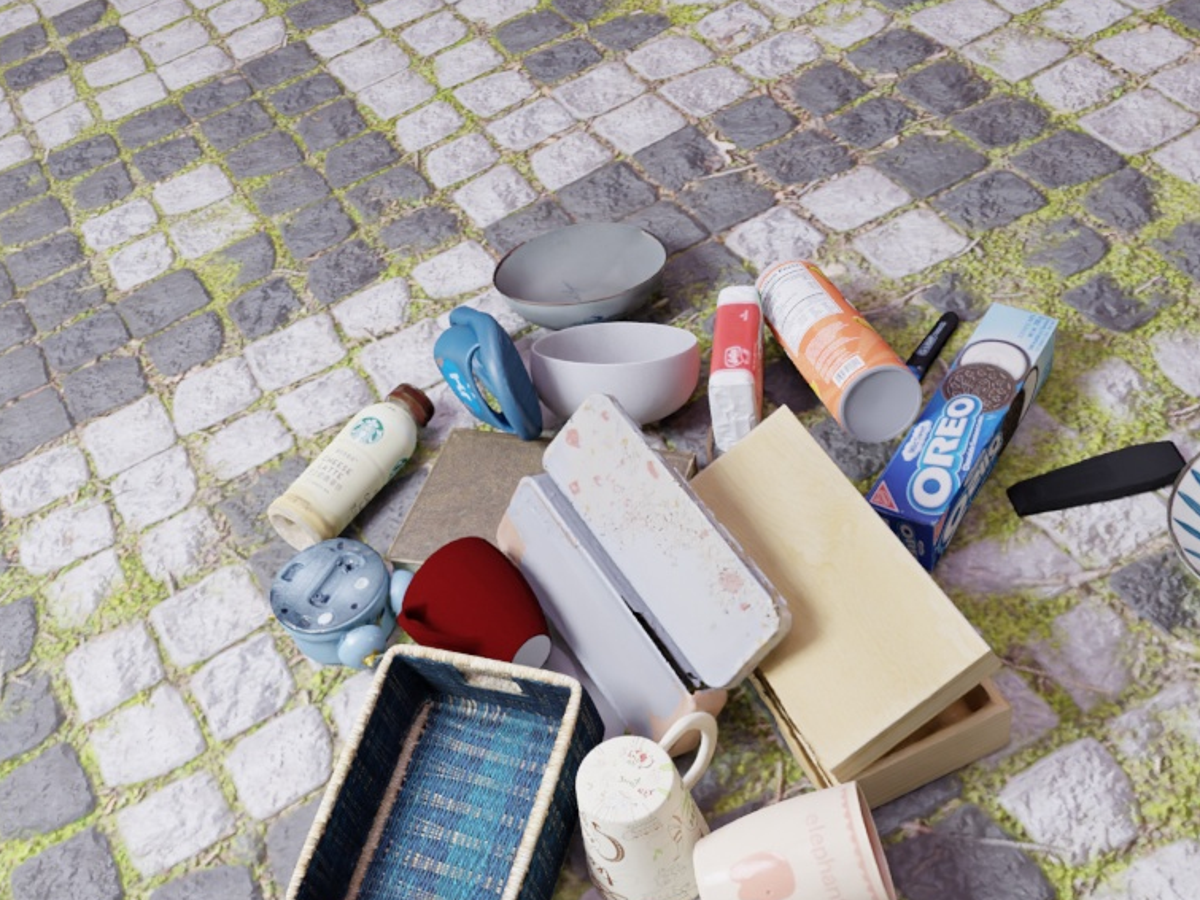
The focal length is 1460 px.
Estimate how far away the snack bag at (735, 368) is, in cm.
114.8
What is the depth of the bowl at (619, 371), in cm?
116.2
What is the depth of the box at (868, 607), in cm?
95.7
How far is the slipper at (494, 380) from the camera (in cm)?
116.5
